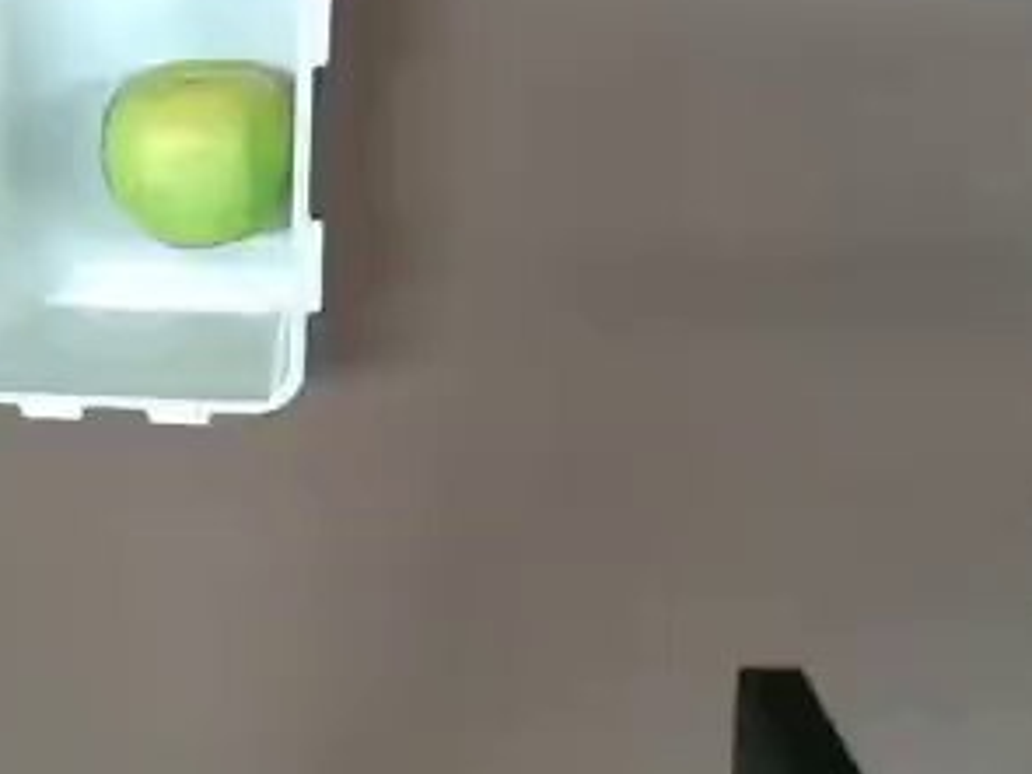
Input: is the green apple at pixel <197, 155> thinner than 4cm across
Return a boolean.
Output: False
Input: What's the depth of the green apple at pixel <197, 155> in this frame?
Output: Its depth is about 51.1cm.
